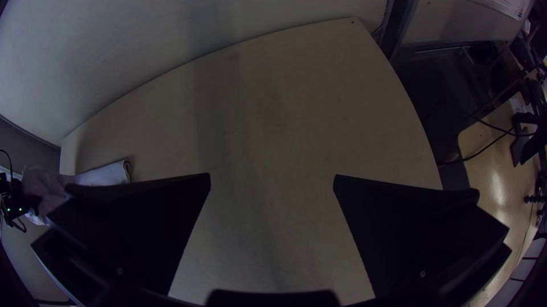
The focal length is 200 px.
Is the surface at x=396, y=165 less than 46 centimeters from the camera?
Yep.
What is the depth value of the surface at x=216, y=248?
27.5 centimeters.
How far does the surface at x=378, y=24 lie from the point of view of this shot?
43.4 centimeters.
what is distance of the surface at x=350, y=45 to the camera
36.2 centimeters.
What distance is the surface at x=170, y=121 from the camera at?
37.4 centimeters.
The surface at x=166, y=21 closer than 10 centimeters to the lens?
Nope.
